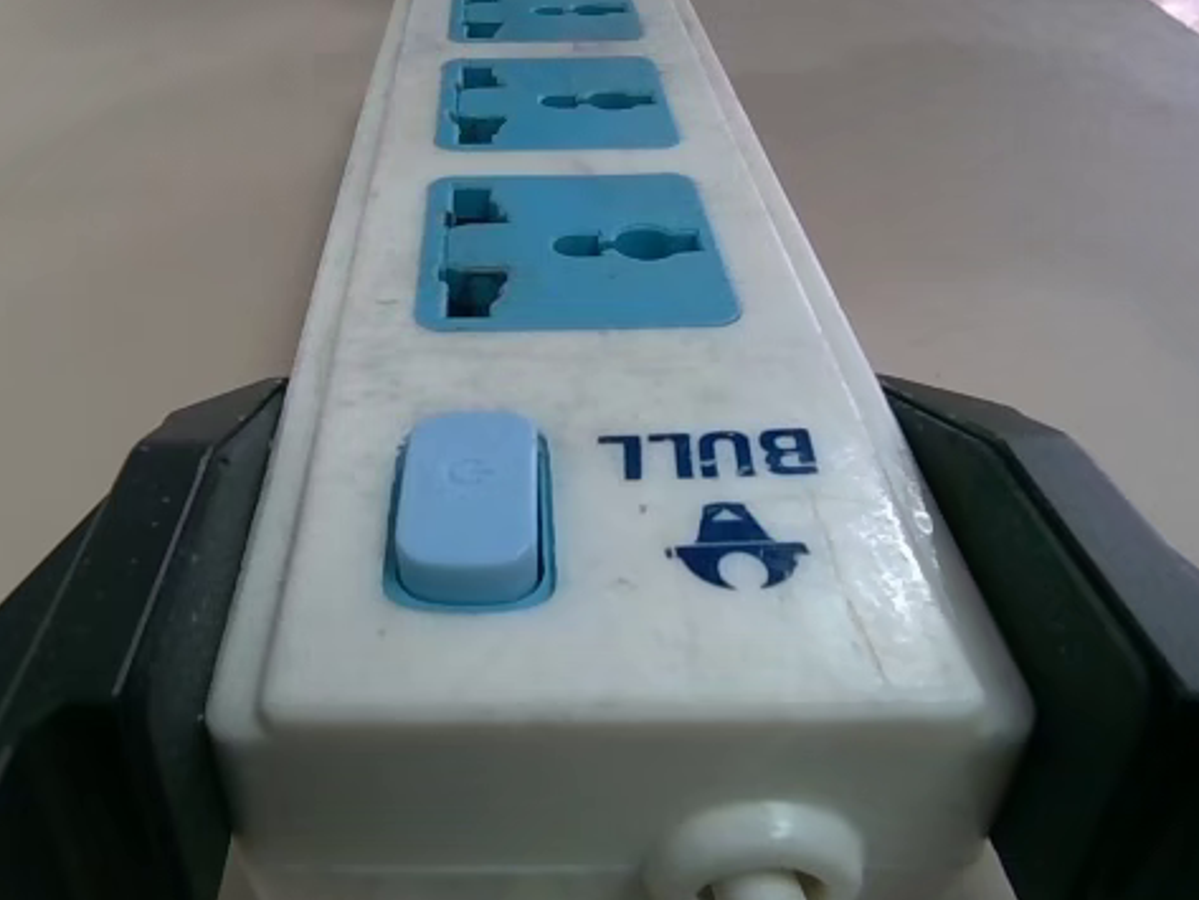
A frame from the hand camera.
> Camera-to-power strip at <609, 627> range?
2.7 inches
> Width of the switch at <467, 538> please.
0.4 inches
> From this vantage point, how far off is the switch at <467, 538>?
2.8 inches
